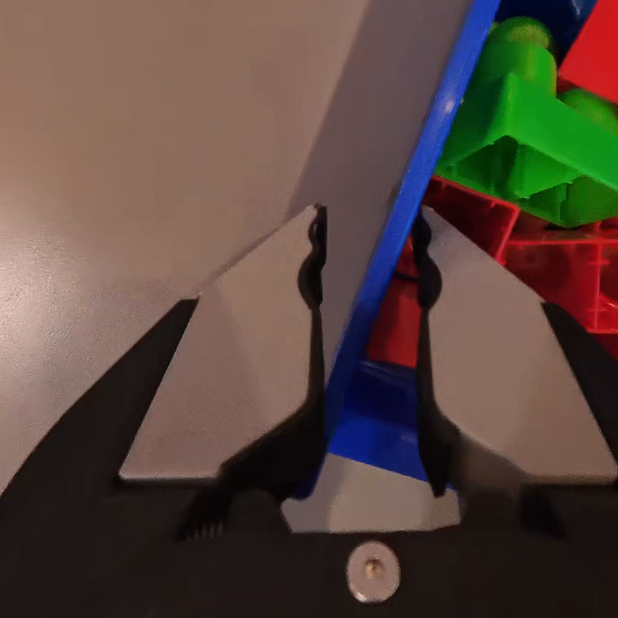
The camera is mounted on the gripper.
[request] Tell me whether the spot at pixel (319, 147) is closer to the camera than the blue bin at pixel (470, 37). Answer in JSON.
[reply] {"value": false}
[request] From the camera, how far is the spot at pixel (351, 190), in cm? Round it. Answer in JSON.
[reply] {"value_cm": 19}
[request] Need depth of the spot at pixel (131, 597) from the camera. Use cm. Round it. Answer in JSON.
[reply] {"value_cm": 5}
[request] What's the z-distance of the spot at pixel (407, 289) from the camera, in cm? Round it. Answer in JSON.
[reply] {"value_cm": 17}
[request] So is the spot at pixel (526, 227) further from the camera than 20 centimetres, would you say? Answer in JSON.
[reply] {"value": false}
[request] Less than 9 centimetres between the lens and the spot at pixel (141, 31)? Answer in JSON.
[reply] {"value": false}
